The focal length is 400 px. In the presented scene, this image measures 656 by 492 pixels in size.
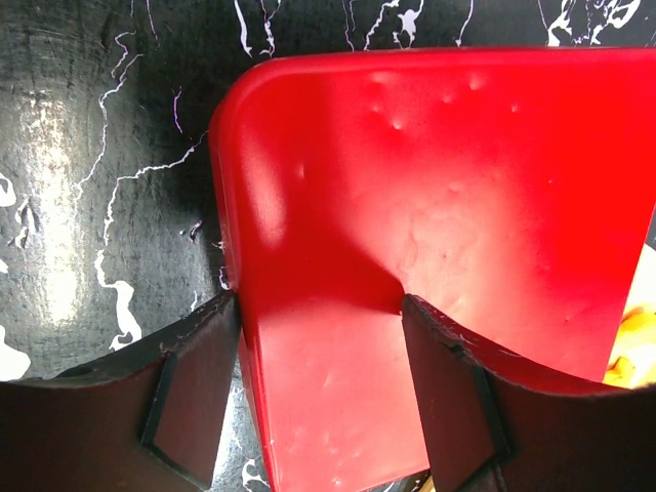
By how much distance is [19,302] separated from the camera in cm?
16.5

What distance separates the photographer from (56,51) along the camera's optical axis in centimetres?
13.6

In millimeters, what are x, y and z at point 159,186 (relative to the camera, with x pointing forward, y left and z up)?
(166, 71, 27)

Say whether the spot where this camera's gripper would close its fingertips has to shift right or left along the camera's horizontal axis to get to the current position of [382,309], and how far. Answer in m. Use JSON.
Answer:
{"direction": "right", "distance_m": 0.022}

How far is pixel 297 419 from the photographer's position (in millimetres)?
156

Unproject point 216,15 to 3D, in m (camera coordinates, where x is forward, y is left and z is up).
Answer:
(0.148, 0.042, 0.088)

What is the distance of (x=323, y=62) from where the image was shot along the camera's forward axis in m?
0.11

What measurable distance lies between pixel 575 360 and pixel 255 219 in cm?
17.7

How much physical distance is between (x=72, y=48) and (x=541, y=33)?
0.21 m

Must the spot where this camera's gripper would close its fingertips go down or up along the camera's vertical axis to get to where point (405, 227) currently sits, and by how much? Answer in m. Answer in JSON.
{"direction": "up", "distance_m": 0.027}

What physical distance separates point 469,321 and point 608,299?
7.8 cm

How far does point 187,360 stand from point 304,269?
5.2 cm

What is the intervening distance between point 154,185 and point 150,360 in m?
0.10

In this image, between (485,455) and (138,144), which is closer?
(485,455)

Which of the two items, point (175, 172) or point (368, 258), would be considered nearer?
point (368, 258)

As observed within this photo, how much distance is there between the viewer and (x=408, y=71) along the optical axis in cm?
11.8

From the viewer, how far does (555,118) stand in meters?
0.14

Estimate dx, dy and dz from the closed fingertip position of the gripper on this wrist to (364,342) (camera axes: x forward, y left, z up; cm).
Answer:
(0.3, -1.5, -1.6)

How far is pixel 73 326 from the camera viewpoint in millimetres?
178

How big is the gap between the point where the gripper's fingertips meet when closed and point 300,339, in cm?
1.7

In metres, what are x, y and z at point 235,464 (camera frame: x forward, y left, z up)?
(0.254, 0.061, -0.138)

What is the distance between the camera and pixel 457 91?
0.12m

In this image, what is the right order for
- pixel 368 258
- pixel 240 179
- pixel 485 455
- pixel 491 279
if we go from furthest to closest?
pixel 491 279, pixel 368 258, pixel 240 179, pixel 485 455

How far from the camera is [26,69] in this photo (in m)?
0.14

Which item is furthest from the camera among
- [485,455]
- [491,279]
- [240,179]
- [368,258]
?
[491,279]
